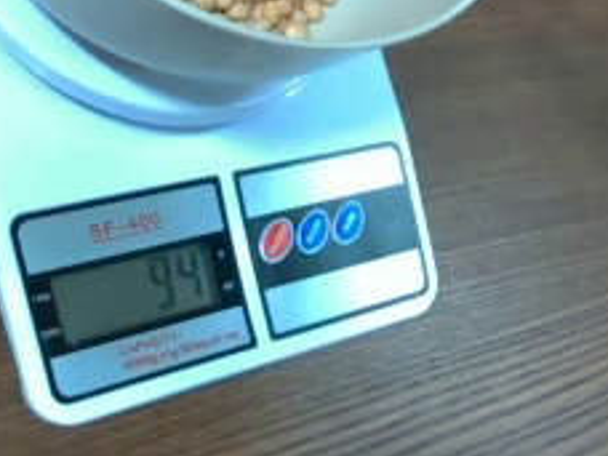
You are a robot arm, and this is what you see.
The range from the camera to the surface at (x=220, y=81) is 9.2 inches.
Measured point to point, the surface at (x=220, y=81) and the surface at (x=78, y=118) are 1.9 inches apart.
From where the picture was taken, the surface at (x=529, y=348) is about 13.7 inches away.
The distance of the surface at (x=529, y=348) from the surface at (x=377, y=20) is about 6.2 inches.
The surface at (x=185, y=276) has a depth from the camera of 10.4 inches.
Between the surface at (x=588, y=132) and the surface at (x=377, y=20), the one that lies farther from the camera is the surface at (x=588, y=132).
The surface at (x=252, y=145) appears at a camera distance of 11.1 inches.
